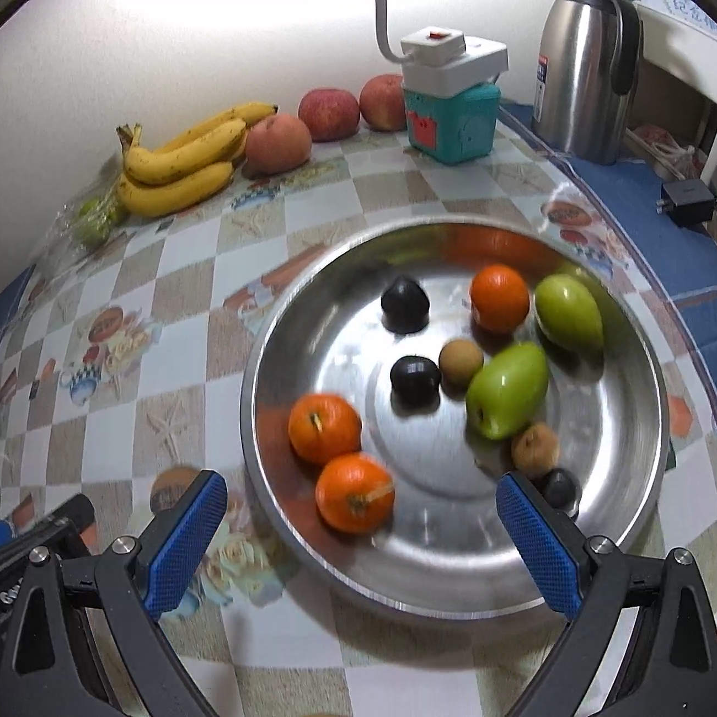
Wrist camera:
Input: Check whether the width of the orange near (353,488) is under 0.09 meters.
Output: Yep
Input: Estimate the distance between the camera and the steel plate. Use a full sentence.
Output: The camera is separated from the steel plate by 0.148 meters.
